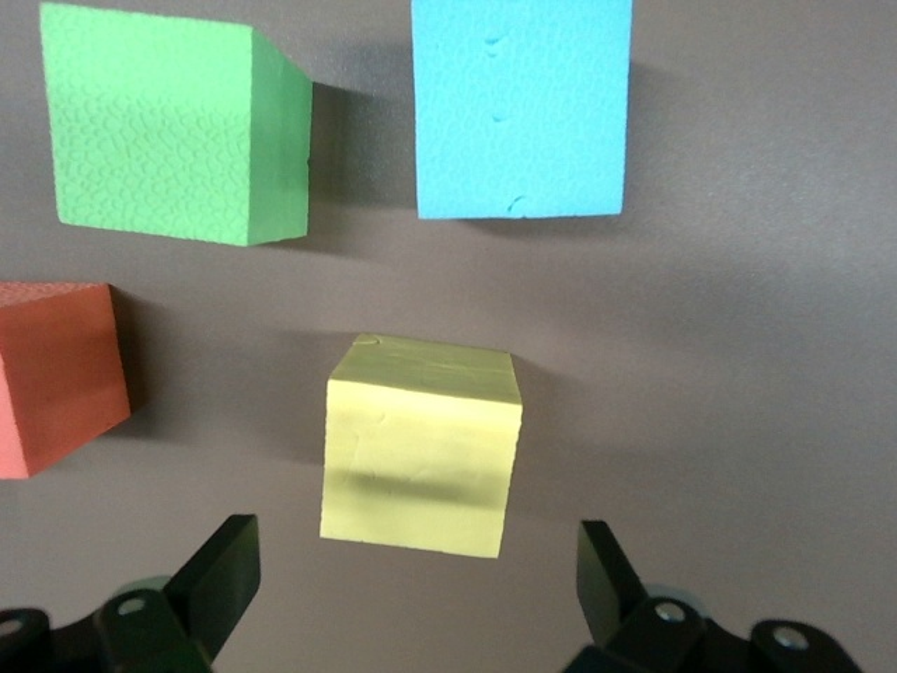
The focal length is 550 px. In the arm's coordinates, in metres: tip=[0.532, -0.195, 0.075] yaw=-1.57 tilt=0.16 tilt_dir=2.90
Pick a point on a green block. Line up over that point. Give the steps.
Green block: pixel (182, 115)
Spot straight below the gripper: (425, 508)
Error right in the picture ≈ -0.066 m
Error up in the picture ≈ 0.127 m
Picture right, in the arm's axes = (cos(yaw), sin(yaw)) = (cos(-1.57), sin(-1.57)) = (0.001, -1.000)
Picture up, in the arm's axes = (-sin(yaw), cos(yaw)) = (1.000, 0.001)
Move = error right · picture right + error up · picture up = -0.066 · (0.001, -1.000) + 0.127 · (1.000, 0.001) = (0.127, 0.066) m
New position = tip + move = (0.532, -0.195) + (0.127, 0.066) = (0.659, -0.129) m
Length of the move = √(0.127² + 0.066²) = 0.143 m
Lined up to begin with (within 0.02 m)? 0.143 ≥ 0.02, so no
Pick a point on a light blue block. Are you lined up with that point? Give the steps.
Light blue block: pixel (522, 80)
Spot straight below the gripper: (425, 508)
Error right in the picture ≈ 0.032 m
Error up in the picture ≈ 0.133 m
Picture right, in the arm's axes = (cos(yaw), sin(yaw)) = (cos(-1.57), sin(-1.57)) = (0.001, -1.000)
Picture up, in the arm's axes = (-sin(yaw), cos(yaw)) = (1.000, 0.001)
Move = error right · picture right + error up · picture up = 0.032 · (0.001, -1.000) + 0.133 · (1.000, 0.001) = (0.133, -0.032) m
New position = tip + move = (0.532, -0.195) + (0.133, -0.032) = (0.665, -0.227) m
Length of the move = √(0.133² + (-0.032)²) = 0.137 m
Lined up (within 0.02 m)? 0.137 ≥ 0.02, so no
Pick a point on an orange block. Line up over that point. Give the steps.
Orange block: pixel (63, 393)
Spot straight below the gripper: (425, 508)
Error right in the picture ≈ -0.140 m
Error up in the picture ≈ 0.034 m
Picture right, in the arm's axes = (cos(yaw), sin(yaw)) = (cos(-1.57), sin(-1.57)) = (0.001, -1.000)
Picture up, in the arm's axes = (-sin(yaw), cos(yaw)) = (1.000, 0.001)
Move = error right · picture right + error up · picture up = -0.140 · (0.001, -1.000) + 0.034 · (1.000, 0.001) = (0.034, 0.140) m
New position = tip + move = (0.532, -0.195) + (0.034, 0.140) = (0.566, -0.055) m
Length of the move = √(0.034² + 0.140²) = 0.144 m
Lined up to begin with (within 0.02 m)? 0.144 ≥ 0.02, so no
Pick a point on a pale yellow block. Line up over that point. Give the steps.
Pale yellow block: pixel (425, 414)
Spot straight below the gripper: (425, 508)
Error right in the picture ≈ 0.002 m
Error up in the picture ≈ 0.034 m
Picture right, in the arm's axes = (cos(yaw), sin(yaw)) = (cos(-1.57), sin(-1.57)) = (0.001, -1.000)
Picture up, in the arm's axes = (-sin(yaw), cos(yaw)) = (1.000, 0.001)
Move = error right · picture right + error up · picture up = 0.002 · (0.001, -1.000) + 0.034 · (1.000, 0.001) = (0.034, -0.002) m
New position = tip + move = (0.532, -0.195) + (0.034, -0.002) = (0.566, -0.197) m
Length of the move = √(0.034² + (-0.002)²) = 0.034 m
Lined up to begin with (within 0.02 m)? 0.034 ≥ 0.02, so no
